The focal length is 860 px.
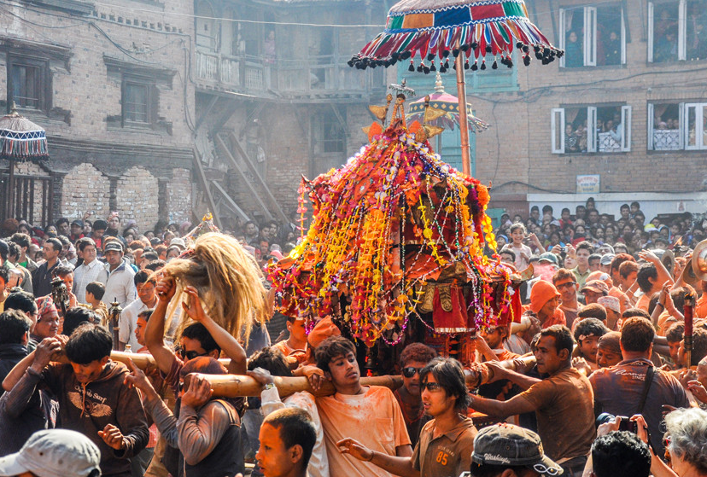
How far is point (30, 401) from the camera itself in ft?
16.4

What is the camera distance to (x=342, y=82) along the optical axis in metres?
30.1

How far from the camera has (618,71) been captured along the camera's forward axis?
1032 inches

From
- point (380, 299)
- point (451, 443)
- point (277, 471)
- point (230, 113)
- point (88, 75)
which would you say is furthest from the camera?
point (230, 113)

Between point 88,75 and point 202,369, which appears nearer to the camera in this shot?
point 202,369

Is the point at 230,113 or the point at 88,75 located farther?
the point at 230,113

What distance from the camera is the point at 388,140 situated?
21.0ft

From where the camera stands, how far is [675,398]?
5.48 meters

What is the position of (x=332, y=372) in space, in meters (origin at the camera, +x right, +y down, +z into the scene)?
(-0.12, 0.77, 4.97)

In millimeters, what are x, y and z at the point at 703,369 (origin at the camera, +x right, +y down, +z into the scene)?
(1997, 752, 4894)

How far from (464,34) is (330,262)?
2869 mm

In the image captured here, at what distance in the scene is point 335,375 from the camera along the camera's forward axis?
4.96m

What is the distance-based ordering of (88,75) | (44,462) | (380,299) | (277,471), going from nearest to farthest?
(44,462) → (277,471) → (380,299) → (88,75)

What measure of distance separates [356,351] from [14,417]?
2.38 m

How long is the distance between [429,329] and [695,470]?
2871mm

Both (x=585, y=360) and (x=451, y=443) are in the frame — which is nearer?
(x=451, y=443)

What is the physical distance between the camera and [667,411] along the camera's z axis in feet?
17.6

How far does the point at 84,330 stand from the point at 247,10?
26761mm

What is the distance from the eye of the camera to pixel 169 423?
459cm

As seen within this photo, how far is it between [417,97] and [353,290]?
22250mm

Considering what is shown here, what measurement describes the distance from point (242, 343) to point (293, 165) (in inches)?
992

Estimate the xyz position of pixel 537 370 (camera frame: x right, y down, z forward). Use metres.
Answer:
(1.28, 0.92, 6.00)

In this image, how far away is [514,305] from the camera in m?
6.58
